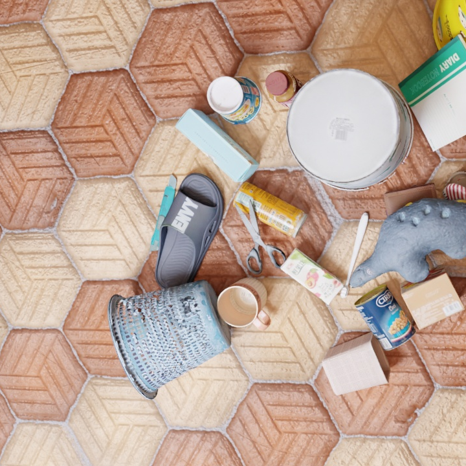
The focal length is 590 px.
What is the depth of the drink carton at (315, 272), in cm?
120.4
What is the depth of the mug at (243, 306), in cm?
121.4
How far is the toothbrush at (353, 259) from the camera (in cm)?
120.0
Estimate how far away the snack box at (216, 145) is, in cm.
120.2
